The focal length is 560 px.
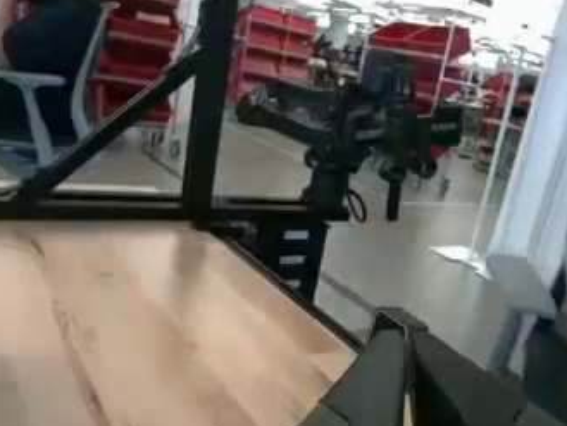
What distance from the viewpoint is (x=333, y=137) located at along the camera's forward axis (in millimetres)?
894

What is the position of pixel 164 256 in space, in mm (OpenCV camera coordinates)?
(-134, 51, 661)

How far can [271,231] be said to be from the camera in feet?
2.897

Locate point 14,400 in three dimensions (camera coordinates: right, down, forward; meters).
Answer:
(-0.173, 0.123, 0.375)

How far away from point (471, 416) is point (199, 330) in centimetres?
45.8

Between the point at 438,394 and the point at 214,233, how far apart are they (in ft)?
2.469

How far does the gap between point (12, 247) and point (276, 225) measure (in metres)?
0.383

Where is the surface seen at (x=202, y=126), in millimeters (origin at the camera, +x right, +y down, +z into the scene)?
(-106, -114, 779)

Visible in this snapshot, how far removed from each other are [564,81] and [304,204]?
2.486 metres

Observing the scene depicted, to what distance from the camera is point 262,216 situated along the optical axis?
2.838 feet

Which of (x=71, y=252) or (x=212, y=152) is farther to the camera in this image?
(x=212, y=152)

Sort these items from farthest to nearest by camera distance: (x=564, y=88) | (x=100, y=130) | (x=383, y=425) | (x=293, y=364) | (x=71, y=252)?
1. (x=564, y=88)
2. (x=100, y=130)
3. (x=71, y=252)
4. (x=293, y=364)
5. (x=383, y=425)

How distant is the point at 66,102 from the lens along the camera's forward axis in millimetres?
2387

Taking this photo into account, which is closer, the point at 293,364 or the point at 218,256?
the point at 293,364

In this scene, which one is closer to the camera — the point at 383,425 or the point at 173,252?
the point at 383,425

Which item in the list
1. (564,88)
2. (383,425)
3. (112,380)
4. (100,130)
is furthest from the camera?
(564,88)

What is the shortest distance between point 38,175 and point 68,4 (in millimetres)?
1851

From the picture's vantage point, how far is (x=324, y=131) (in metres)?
0.899

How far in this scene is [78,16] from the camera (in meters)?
2.332

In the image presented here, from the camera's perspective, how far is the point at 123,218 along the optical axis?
2.491ft

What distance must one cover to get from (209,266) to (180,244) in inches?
2.80

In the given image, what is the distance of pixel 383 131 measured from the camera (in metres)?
0.845

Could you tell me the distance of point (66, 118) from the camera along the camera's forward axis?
2.409 m
